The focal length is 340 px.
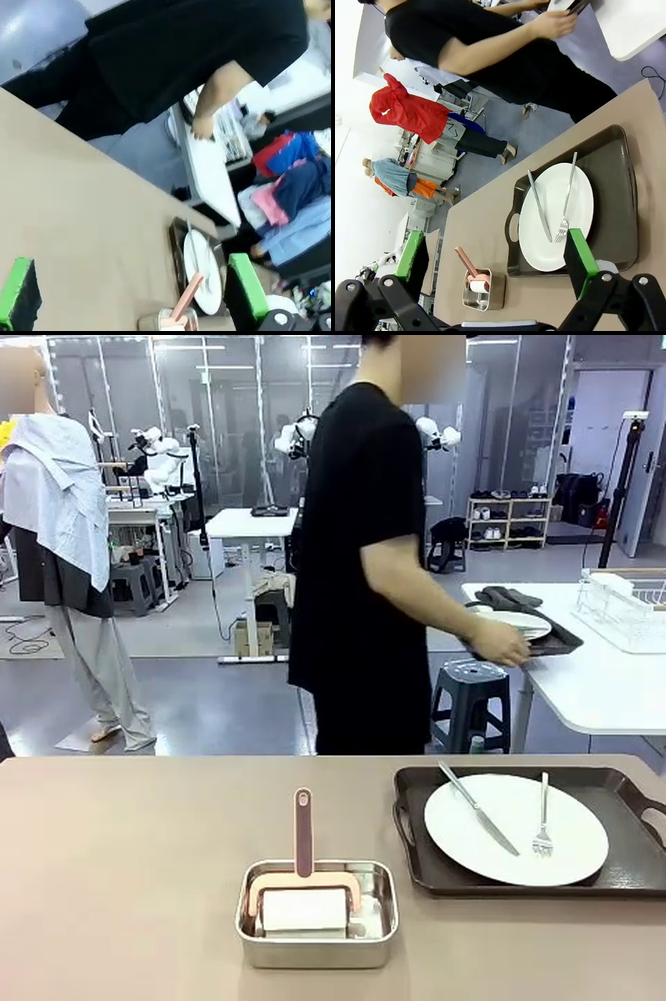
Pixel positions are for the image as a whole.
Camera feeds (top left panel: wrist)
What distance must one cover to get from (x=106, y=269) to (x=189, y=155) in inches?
34.48

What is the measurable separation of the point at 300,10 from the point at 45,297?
2.920 feet

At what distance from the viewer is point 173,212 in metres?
0.985

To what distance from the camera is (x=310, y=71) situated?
513.7 cm

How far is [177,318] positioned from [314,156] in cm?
257.2

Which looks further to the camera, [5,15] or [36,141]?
[5,15]

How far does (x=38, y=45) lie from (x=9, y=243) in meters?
2.115

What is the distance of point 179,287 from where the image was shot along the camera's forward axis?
0.836 metres

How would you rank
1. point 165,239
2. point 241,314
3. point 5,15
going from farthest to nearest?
point 5,15
point 165,239
point 241,314

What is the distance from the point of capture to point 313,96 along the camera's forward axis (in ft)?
16.507

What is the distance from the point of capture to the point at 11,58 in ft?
6.144

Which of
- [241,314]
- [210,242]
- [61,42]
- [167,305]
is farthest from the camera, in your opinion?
[61,42]

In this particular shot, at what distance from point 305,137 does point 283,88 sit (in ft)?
9.042

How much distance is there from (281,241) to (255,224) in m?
0.230

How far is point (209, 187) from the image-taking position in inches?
58.13

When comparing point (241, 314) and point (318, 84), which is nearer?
point (241, 314)

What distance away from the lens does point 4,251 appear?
41.3 centimetres

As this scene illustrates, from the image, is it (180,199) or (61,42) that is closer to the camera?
(61,42)

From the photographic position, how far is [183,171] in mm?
3972

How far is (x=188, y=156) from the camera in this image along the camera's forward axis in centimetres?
142.6

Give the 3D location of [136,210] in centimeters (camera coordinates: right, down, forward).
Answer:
(-6.8, 10.4, 79.6)

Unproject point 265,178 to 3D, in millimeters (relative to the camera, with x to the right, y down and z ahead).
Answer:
(858, 110, 2849)

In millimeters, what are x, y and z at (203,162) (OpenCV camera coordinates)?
(170, -13, 1527)
